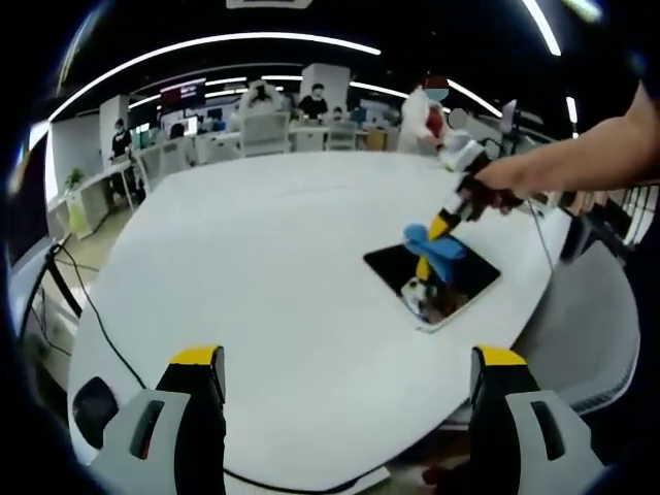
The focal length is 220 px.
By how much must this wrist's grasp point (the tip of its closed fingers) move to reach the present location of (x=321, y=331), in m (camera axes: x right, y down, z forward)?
(-0.020, 0.041, 0.113)

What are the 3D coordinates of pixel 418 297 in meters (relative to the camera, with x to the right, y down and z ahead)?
(0.106, 0.063, 0.285)

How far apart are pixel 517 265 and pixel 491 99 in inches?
244.04

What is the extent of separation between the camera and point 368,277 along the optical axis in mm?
320

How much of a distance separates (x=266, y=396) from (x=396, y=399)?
12.5 cm

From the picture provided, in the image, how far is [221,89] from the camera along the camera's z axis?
3669 millimetres

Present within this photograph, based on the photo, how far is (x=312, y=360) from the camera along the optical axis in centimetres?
20.6

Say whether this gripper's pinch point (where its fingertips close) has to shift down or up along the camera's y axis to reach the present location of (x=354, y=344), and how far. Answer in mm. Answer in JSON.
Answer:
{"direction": "down", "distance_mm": 52}

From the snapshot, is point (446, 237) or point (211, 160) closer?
point (446, 237)

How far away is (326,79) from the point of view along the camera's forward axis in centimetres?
444.3

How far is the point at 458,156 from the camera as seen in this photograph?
0.295 m

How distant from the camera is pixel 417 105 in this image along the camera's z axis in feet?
4.697

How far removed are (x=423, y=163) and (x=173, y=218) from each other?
1320 millimetres

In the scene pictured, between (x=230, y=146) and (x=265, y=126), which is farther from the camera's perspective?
(x=230, y=146)

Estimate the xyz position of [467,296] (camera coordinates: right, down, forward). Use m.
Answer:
(0.192, 0.068, 0.288)

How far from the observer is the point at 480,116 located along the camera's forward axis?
427.3 centimetres

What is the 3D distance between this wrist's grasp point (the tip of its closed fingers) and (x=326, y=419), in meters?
0.105

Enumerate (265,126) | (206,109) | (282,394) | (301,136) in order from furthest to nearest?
(206,109)
(301,136)
(265,126)
(282,394)

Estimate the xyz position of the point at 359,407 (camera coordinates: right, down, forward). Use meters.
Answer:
(0.017, 0.145, 0.165)

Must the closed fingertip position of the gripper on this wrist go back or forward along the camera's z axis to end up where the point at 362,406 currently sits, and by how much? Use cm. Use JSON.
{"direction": "forward", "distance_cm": 4.2}

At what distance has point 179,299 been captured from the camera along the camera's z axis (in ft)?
0.805

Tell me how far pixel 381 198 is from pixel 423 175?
0.470m

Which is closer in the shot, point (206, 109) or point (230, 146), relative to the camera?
point (230, 146)

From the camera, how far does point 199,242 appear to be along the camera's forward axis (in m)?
0.361

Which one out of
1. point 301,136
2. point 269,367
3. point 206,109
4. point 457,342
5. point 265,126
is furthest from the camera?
point 206,109

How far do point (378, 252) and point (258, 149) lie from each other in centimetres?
198.5

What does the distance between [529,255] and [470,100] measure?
6233mm
